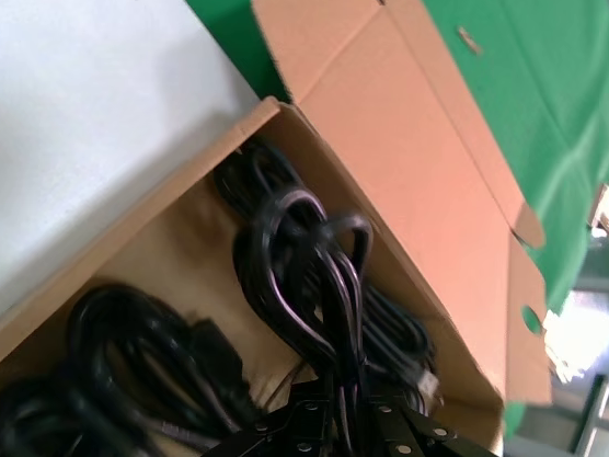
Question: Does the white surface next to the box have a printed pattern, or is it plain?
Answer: It looks plain, with no printed pattern.

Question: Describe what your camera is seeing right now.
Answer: An open cardboard box holds bundles of black cable, one of them at a dark gripper, with a white surface on one side and green material on the other.

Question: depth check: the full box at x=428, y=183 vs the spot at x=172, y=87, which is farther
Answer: the full box at x=428, y=183

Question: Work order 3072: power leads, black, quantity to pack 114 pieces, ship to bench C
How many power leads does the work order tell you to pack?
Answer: The work order says to pack 114 pieces.

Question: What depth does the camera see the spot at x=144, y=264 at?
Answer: roughly 20.7cm

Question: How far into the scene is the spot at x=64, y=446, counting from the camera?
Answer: roughly 15.9cm

